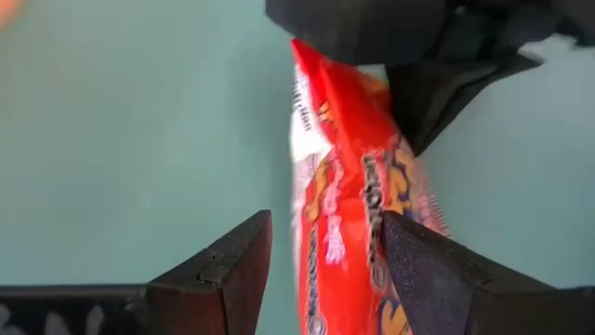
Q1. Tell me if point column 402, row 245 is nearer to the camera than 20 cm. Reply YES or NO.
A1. YES

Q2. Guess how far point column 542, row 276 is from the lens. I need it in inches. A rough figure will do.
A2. 8 in

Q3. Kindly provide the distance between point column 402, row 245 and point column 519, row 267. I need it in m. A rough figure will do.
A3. 0.16 m

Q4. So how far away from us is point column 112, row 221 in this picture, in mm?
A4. 137 mm

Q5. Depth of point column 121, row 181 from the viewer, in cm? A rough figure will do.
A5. 14 cm

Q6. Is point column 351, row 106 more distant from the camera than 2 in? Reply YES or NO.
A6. YES

